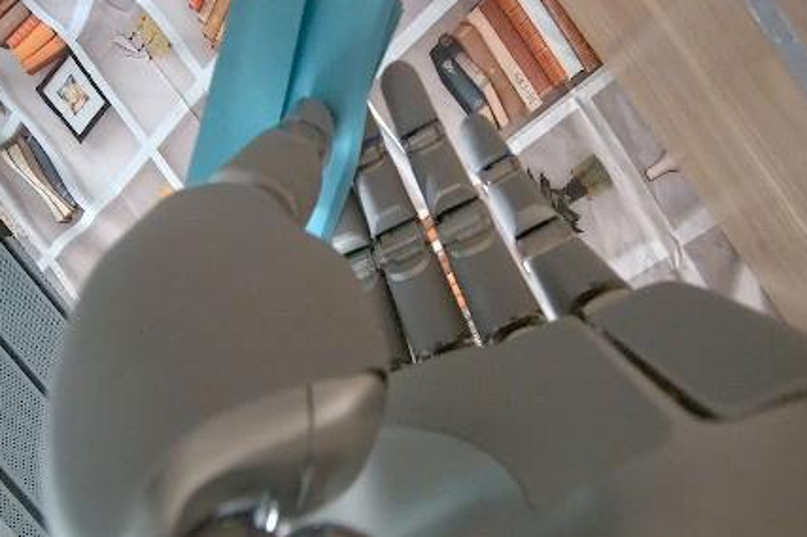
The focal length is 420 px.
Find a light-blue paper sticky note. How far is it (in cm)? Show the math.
Pixel: (309, 29)
Edge pixels: (217, 64), (366, 106)
Apparent span = sqrt((366 - 217)^2 + (106 - 64)^2) = 155 px
True span ≈ 4.7 cm
Depth = focal length * true span / apparent span = 420 * 4.7 / 155 = 12.7 cm
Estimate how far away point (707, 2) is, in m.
0.24
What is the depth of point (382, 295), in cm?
12.8
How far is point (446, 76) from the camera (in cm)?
49.9
